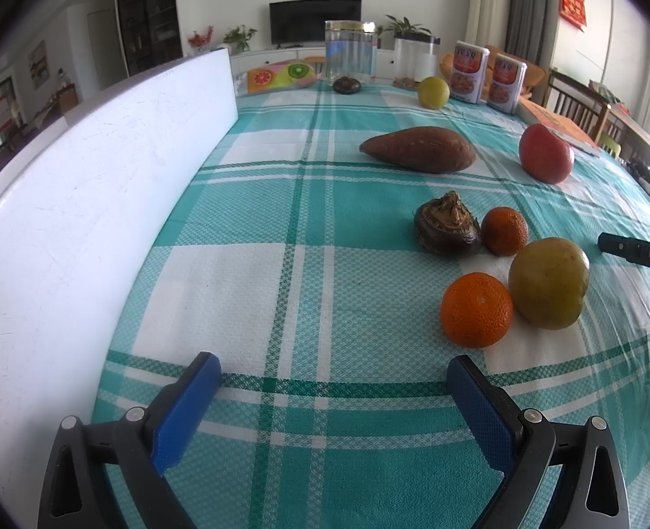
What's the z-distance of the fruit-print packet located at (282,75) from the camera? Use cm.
37.2 centimetres

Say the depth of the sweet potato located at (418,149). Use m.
0.192 metres

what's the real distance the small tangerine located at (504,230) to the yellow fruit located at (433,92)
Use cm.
28.6 centimetres

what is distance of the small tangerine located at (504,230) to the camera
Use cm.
13.7 centimetres

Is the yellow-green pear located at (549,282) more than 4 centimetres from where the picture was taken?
yes

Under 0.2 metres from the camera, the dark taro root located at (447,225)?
yes

